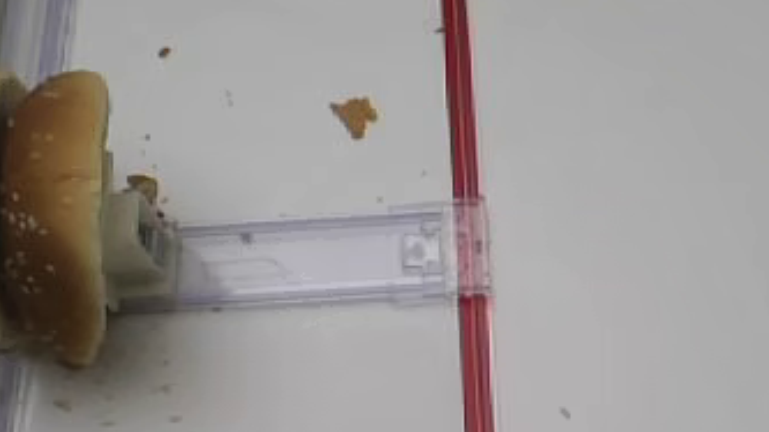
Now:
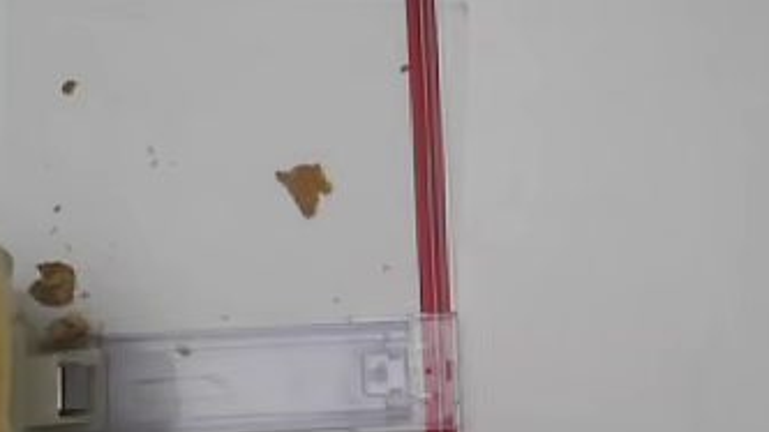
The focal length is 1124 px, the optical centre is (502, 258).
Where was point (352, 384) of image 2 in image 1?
[392, 261]
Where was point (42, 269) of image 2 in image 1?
[131, 180]
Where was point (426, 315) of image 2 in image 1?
[457, 200]
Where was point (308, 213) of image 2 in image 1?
[356, 136]
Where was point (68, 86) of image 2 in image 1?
[163, 52]
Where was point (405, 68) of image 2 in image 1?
[439, 30]
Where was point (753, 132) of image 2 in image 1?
[737, 62]
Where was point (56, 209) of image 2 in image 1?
[146, 137]
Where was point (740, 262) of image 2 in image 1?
[734, 159]
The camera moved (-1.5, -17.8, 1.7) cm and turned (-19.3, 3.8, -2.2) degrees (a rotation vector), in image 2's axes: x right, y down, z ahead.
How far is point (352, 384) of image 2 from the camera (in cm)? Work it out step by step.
Same point in image 1: (392, 261)
Lens distortion: small
Without the rotation = (392, 261) rotated by (19.3, -3.8, 2.2) degrees = (314, -140)
Disparity in y = -140 - 384 = -524 px
Pixels from centre = -140 - 258 = -398 px
Depth = (focal length * move down - pixels from centre * move ahead) / disparity = (1124 * (-17.8) - (-398) * 1.7) / (-524) = (-20007.2 - (-676.6)) / (-524) = -19330.6 / (-524) = 36.9 cm
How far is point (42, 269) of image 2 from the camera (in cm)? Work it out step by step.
Same point in image 1: (131, 180)
Lens distortion: small
Without the rotation = (131, 180) rotated by (19.3, -3.8, 2.2) degrees = (19, -251)
Disparity in y = -251 - 269 = -520 px
Pixels from centre = -251 - 258 = -509 px
Depth = (focal length * move down - pixels from centre * move ahead) / disparity = (1124 * (-17.8) - (-509) * 1.7) / (-520) = (-20007.2 - (-865.3)) / (-520) = -19141.9 / (-520) = 36.8 cm
